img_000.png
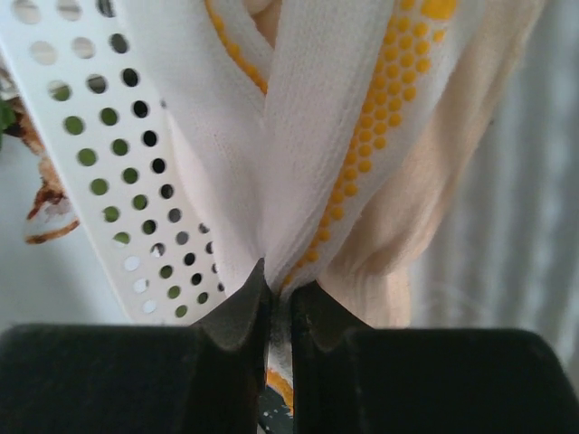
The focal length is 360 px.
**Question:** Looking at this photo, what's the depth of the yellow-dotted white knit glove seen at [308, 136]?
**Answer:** 0.103 metres

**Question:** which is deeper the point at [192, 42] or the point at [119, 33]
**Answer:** the point at [119, 33]

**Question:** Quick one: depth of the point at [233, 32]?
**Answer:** 0.117 metres

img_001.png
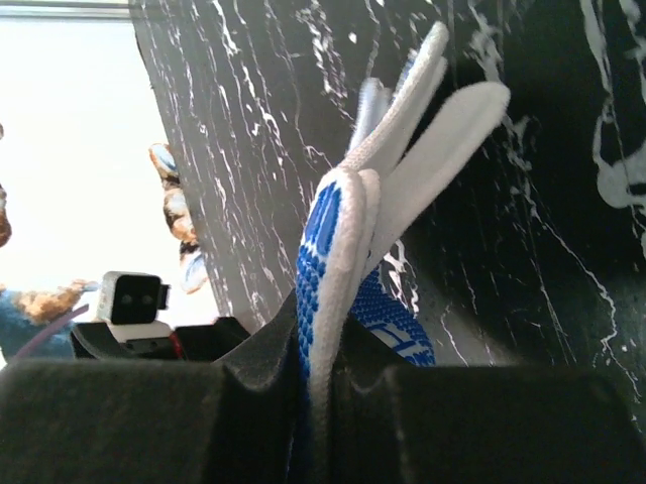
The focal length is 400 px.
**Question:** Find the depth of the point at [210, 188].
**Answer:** 0.535 metres

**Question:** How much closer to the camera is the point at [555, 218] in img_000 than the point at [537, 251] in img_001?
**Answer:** 0.050 metres

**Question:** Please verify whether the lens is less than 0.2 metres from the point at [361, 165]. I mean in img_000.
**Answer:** yep

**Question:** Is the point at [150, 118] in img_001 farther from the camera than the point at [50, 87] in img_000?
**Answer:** yep

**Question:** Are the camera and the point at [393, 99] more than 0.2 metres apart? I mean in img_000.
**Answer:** nope

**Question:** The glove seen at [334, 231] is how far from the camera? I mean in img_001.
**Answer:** 0.090 metres

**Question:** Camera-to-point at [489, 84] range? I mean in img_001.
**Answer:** 0.140 metres

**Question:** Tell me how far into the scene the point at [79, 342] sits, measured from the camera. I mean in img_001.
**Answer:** 0.255 metres

